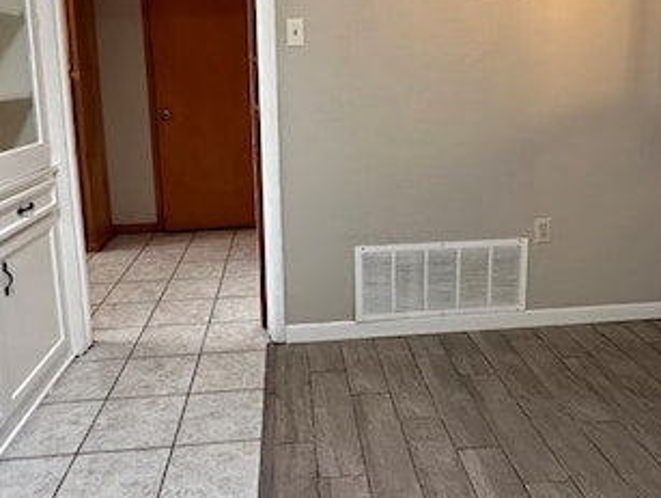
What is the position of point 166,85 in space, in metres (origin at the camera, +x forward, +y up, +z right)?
(4.16, 1.25, -1.22)

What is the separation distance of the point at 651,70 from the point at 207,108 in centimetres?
299

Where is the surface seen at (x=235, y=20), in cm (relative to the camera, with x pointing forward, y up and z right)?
(405, 171, -70)

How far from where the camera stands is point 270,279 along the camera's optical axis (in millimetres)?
2679

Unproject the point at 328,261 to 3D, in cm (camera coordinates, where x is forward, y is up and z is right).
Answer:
(265, -4, -1)

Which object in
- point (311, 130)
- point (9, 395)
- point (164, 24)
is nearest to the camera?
point (9, 395)

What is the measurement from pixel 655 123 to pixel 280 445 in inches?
84.1

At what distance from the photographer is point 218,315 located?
303cm

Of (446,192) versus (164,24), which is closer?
(446,192)

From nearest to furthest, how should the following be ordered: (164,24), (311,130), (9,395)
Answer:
(9,395), (311,130), (164,24)

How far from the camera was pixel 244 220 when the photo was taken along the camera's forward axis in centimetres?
451

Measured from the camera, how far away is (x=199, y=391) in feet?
7.85

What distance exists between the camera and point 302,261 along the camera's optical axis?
264cm

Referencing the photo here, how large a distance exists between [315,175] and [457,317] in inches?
38.1

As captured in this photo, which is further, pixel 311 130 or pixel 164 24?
pixel 164 24

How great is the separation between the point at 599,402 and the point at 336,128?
1.49m

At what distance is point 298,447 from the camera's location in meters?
2.06

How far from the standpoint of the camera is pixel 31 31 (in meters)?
2.17

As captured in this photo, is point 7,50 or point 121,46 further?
point 121,46

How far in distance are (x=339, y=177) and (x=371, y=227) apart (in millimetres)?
278

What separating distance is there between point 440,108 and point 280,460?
1.52 metres

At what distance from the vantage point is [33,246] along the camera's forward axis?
88.0 inches

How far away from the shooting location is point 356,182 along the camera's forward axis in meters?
2.54
